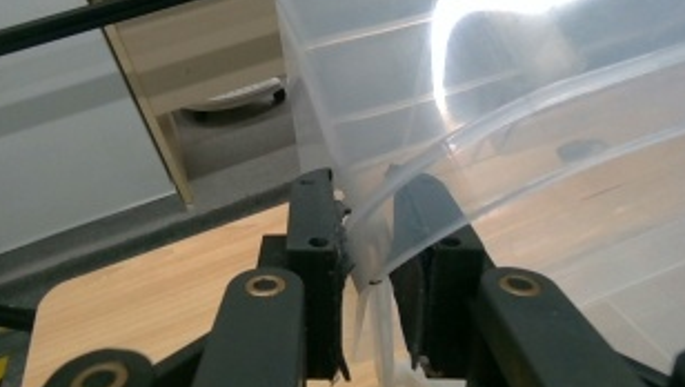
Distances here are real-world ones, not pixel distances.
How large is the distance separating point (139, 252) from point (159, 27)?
25.65 inches

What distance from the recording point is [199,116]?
204.2 centimetres

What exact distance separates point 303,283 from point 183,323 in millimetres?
354

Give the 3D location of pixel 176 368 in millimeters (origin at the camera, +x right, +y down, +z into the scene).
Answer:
(-23, 24, 65)

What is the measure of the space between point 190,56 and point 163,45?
0.078 metres

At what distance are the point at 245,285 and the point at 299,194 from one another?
1.42 inches

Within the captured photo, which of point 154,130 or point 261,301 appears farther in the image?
point 154,130

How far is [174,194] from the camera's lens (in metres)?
1.493

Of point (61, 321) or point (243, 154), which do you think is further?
point (243, 154)

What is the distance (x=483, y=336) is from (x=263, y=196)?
1496mm

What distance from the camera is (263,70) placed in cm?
143.6

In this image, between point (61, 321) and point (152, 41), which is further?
point (152, 41)

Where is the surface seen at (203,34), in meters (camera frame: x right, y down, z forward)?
(-0.388, -0.443, 1.310)

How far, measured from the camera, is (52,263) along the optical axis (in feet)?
4.690

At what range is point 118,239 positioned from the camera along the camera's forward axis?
1.469m

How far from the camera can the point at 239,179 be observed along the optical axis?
1636 mm

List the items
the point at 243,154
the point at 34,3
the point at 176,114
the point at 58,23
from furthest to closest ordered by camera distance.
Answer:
the point at 176,114
the point at 243,154
the point at 34,3
the point at 58,23

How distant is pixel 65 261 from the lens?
1428 mm

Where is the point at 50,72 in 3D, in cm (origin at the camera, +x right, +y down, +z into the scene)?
(-74.7, -30.9, 117.6)

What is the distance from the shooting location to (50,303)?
0.438 meters

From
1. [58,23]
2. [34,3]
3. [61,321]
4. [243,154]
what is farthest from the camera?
[243,154]

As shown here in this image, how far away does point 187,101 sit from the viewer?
139.2 cm

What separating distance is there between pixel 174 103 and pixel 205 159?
0.414 metres
